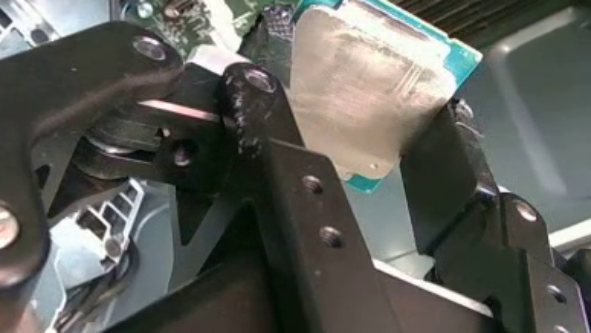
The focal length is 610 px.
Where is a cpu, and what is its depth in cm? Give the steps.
Location: (368, 66)
Endpoints: (291, 48), (424, 123)
Size in pixels = √((424 - 291)² + (123 - 48)²) = 153 px
Physical size ≈ 3.8 cm
Depth = focal length · physical size / size in pixels = 610 · 3.8 / 153 = 15.2 cm
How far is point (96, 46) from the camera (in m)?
0.097
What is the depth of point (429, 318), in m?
0.082
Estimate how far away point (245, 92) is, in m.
0.111
